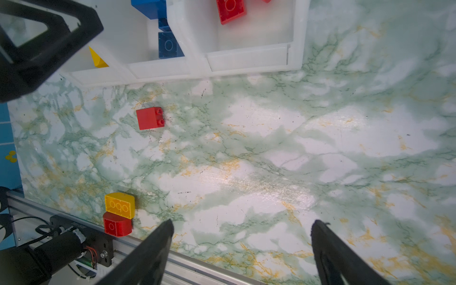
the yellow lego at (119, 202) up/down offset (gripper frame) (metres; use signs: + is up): -0.149
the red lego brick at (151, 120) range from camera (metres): 0.261
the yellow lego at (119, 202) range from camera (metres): 0.302
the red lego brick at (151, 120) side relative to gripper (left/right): left
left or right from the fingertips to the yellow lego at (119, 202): left
